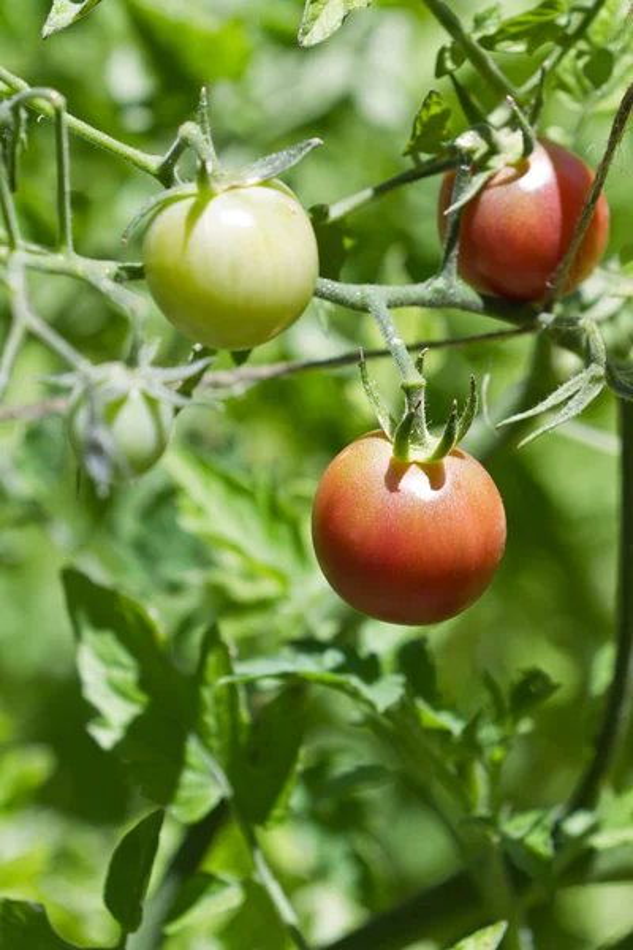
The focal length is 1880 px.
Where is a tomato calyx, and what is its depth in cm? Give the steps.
Position in the image: (219, 174)
Endpoints: (125, 228), (320, 140)
Apparent size = sqrt((320 - 125)^2 + (228 - 140)^2) = 214 px
True size ≈ 3.4 cm
Depth = focal length * true size / apparent size = 1880 * 3.4 / 214 = 29.9 cm
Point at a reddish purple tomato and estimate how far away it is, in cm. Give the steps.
Position in the image: (407, 532)
Endpoints: (315, 497), (497, 566)
Apparent size = sqrt((497 - 315)^2 + (566 - 497)^2) = 195 px
True size ≈ 3.3 cm
Depth = focal length * true size / apparent size = 1880 * 3.3 / 195 = 31.8 cm
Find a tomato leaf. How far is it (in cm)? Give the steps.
Position in the image: (140, 700)
Endpoints: (73, 570), (200, 817)
Apparent size = sqrt((200 - 73)^2 + (817 - 570)^2) = 278 px
True size ≈ 5.7 cm
Depth = focal length * true size / apparent size = 1880 * 5.7 / 278 = 38.5 cm
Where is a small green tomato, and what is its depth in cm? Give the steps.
Position in the image: (231, 265)
Endpoints: (147, 282), (315, 246)
Apparent size = sqrt((315 - 147)^2 + (282 - 246)^2) = 172 px
True size ≈ 2.7 cm
Depth = focal length * true size / apparent size = 1880 * 2.7 / 172 = 29.5 cm
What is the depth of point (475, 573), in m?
0.319
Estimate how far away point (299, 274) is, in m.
0.299
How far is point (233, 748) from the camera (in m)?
0.390
